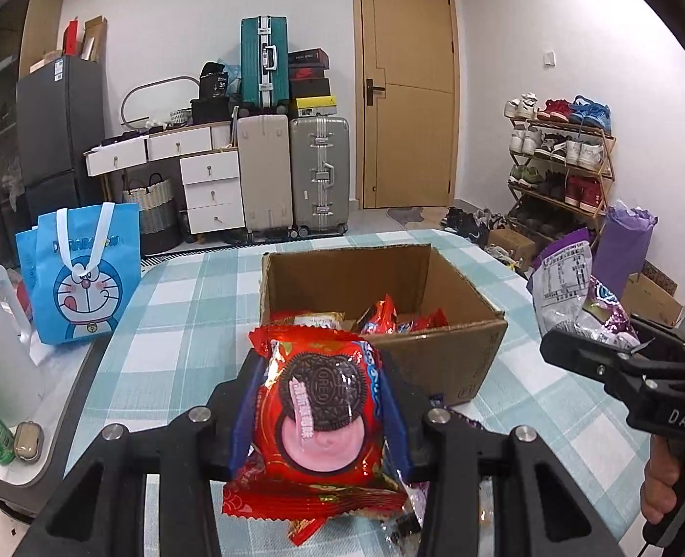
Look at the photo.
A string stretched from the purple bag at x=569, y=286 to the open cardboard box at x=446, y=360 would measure 14cm.
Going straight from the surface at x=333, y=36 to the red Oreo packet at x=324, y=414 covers 285cm.
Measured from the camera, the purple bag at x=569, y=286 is 16cm away.
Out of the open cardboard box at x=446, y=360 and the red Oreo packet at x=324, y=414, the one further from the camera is the open cardboard box.
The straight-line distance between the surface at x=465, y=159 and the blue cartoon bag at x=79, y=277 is 327cm.
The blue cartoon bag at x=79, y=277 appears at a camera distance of 45cm.
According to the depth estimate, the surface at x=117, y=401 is 28cm from the camera.
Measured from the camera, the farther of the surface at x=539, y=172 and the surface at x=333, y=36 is the surface at x=333, y=36.
